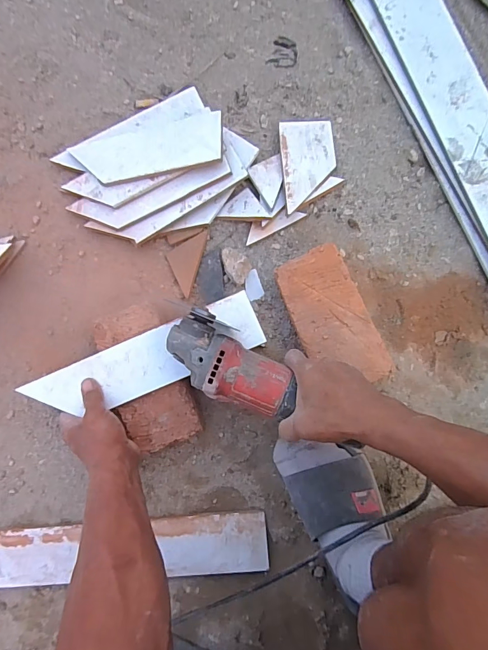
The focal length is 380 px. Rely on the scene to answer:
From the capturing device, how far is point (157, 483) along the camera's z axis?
537mm

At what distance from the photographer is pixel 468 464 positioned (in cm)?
29.5

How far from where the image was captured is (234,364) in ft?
1.345

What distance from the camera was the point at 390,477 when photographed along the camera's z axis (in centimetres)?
50.2

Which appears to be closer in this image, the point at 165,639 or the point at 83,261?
the point at 165,639

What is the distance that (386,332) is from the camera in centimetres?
51.6

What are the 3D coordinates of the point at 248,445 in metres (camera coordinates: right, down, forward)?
(0.006, 0.167, 0.526)

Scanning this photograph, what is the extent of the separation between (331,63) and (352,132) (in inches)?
4.00

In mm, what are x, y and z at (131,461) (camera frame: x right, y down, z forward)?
(-127, 155, 432)

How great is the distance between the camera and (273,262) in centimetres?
53.4

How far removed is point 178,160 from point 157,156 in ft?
0.108

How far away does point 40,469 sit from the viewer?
0.556 metres

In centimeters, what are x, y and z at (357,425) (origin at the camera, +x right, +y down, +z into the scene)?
(10.3, 9.1, 34.4)

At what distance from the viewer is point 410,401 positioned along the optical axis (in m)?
0.508

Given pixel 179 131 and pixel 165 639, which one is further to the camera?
pixel 179 131

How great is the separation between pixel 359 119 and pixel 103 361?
0.477 m

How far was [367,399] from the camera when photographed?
1.164 ft

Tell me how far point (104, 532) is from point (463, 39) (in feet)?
2.355

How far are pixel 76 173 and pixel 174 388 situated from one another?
355 millimetres

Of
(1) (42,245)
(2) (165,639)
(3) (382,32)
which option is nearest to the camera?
(2) (165,639)

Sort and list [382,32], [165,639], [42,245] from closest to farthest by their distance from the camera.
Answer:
[165,639] < [382,32] < [42,245]

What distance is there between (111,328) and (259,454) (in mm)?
262

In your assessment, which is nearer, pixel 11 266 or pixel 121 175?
pixel 121 175
